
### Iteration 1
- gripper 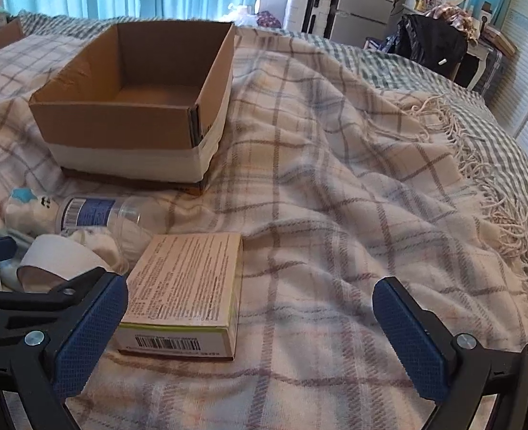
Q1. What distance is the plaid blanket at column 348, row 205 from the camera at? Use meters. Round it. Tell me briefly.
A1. 0.24 m, roughly.

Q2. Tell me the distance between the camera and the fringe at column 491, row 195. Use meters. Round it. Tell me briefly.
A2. Depth: 0.25 m.

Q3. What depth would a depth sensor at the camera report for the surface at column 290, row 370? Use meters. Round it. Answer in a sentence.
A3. It's roughly 0.14 m from the lens.

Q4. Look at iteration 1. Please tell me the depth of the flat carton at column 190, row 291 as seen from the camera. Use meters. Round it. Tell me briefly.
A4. Roughly 0.17 m from the viewpoint.

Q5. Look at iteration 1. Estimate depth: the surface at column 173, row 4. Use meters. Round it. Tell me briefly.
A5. Roughly 1.92 m from the viewpoint.


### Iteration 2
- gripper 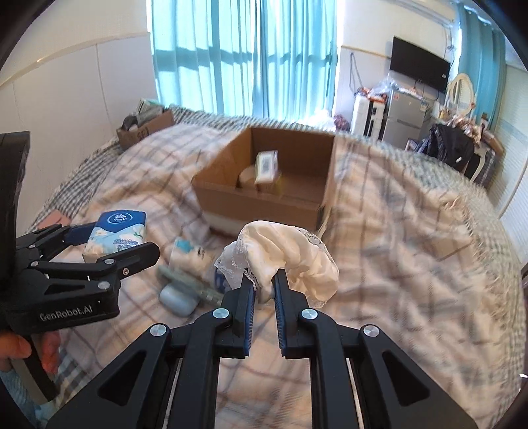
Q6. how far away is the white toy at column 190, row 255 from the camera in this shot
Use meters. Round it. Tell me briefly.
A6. 0.26 m or so.

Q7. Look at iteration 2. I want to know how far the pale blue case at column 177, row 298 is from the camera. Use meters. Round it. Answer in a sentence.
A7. The pale blue case at column 177, row 298 sits about 0.23 m away.

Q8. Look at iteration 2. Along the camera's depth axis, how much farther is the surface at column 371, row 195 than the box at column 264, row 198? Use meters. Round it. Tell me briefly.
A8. 0.14 m more distance.

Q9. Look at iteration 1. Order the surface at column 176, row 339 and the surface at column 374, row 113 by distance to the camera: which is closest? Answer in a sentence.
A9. The surface at column 176, row 339 is the nearer one.

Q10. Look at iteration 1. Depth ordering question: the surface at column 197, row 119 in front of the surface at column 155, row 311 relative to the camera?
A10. No

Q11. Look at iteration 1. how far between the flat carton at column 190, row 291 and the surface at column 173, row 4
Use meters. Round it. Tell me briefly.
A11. approx 2.61 m

